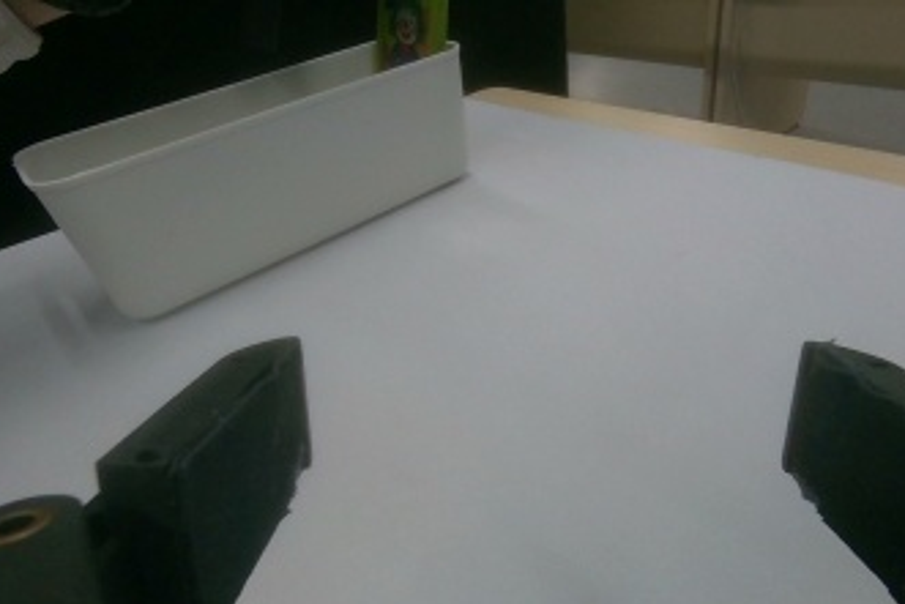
Let me know the length of the bin at pixel (x=255, y=165).
Answer: 257 mm
Find the distance between the case at pixel (x=406, y=31) and the camera.
Answer: 422 mm
What distance separates the bin at pixel (x=255, y=165) from the camera?
Answer: 351 mm
